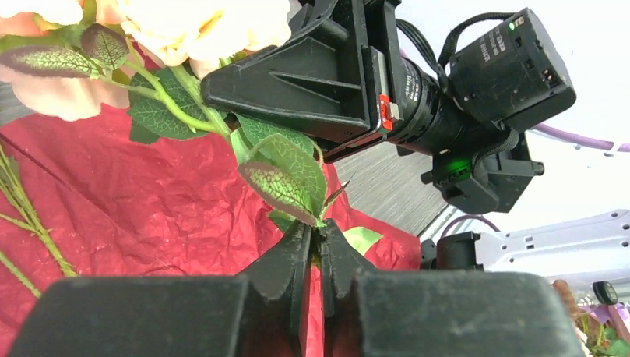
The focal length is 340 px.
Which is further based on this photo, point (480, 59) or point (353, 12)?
point (480, 59)

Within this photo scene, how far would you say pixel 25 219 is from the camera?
1.056 feet

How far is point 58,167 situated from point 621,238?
23.35 inches

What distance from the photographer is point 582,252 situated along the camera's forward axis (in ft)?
1.192

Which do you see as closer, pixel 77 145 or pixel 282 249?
pixel 282 249

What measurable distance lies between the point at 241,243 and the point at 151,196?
12.0 cm

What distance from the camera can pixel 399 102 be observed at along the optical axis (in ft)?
0.587

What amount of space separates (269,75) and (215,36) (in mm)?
28

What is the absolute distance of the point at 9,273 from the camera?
0.994 ft

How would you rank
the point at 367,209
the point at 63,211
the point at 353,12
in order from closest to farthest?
the point at 353,12 → the point at 63,211 → the point at 367,209

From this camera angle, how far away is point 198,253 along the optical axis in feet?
1.305

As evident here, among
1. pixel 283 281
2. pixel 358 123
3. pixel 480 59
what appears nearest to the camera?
pixel 283 281

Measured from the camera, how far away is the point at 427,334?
0.098 ft

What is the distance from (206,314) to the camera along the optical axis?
0.106 feet

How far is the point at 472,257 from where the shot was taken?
445 millimetres

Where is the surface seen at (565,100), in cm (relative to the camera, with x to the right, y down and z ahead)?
(16.2, -5.0, 21.3)

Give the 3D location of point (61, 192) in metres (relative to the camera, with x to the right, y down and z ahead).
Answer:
(-0.261, 0.015, 0.346)

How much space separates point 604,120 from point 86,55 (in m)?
0.704

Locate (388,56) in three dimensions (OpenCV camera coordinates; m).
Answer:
(0.041, -0.067, 0.186)

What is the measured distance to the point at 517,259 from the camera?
0.408 m

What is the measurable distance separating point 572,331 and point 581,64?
0.686 metres

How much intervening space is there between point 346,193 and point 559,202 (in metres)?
0.421

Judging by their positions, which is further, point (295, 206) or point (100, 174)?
point (100, 174)
